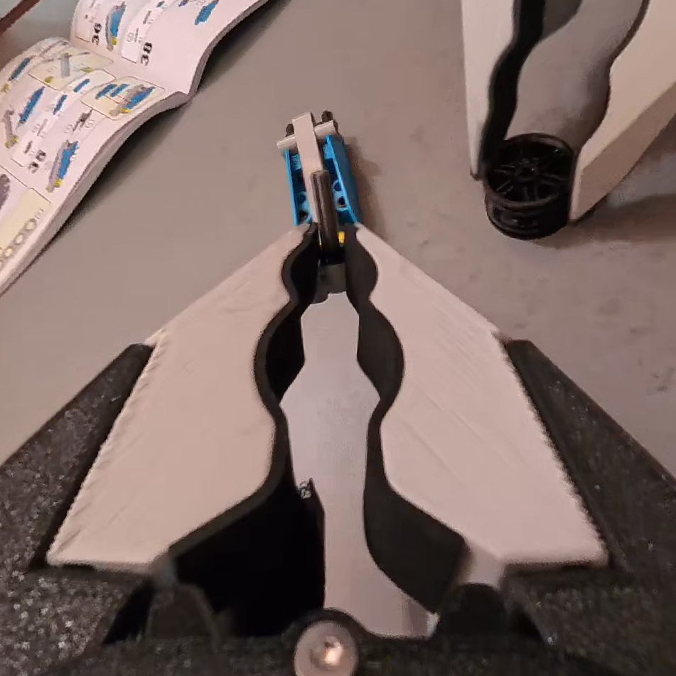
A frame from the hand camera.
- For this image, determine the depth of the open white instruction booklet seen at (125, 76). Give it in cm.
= 29.9
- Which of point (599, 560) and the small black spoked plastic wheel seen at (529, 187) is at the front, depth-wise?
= point (599, 560)
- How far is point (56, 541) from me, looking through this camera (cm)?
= 6.7
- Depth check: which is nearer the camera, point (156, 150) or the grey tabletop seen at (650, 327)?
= grey tabletop seen at (650, 327)
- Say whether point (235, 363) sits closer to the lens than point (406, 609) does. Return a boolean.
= true
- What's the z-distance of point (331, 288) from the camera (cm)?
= 14.5
